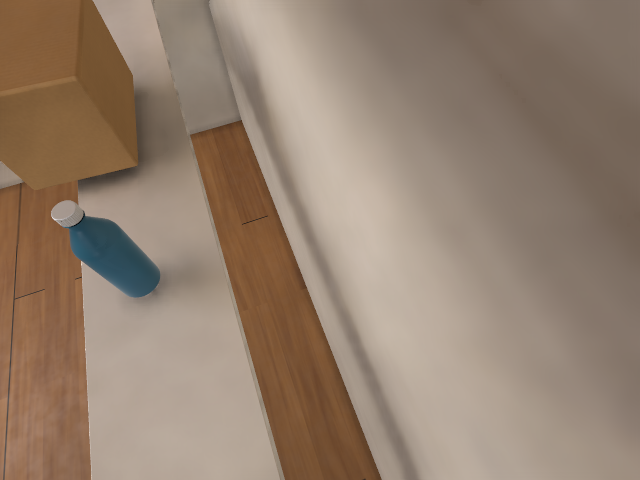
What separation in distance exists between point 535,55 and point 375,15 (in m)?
0.135

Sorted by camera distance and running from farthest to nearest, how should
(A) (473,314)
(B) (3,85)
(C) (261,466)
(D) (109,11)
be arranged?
1. (D) (109,11)
2. (B) (3,85)
3. (C) (261,466)
4. (A) (473,314)

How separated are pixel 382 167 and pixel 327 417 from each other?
124.1 centimetres

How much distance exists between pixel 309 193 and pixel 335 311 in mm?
352

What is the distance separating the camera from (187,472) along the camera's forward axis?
534 mm

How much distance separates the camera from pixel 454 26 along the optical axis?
0.169 meters

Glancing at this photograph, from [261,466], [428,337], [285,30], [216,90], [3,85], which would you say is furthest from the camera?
[216,90]

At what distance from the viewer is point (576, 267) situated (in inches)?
5.82

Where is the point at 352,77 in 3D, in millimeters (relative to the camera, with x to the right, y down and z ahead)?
(27, -136, 307)

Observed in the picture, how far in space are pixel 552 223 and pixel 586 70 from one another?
0.196ft

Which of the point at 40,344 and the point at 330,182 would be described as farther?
the point at 40,344

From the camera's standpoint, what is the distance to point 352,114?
0.337m

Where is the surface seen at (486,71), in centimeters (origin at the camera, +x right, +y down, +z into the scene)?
(7.2, -7.3, 15.9)

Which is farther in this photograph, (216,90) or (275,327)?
(216,90)

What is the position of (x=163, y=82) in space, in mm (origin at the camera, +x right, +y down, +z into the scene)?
(-422, -425, 991)

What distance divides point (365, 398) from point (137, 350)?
565 mm

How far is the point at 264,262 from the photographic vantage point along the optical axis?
65.40 inches

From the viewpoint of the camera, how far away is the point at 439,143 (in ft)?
0.702

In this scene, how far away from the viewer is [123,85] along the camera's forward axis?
0.846 metres

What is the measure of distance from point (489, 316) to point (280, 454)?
128.8 cm

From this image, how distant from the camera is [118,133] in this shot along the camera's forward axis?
72.5cm

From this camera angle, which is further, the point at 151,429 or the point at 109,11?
the point at 109,11

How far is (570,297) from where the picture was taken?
0.513 feet
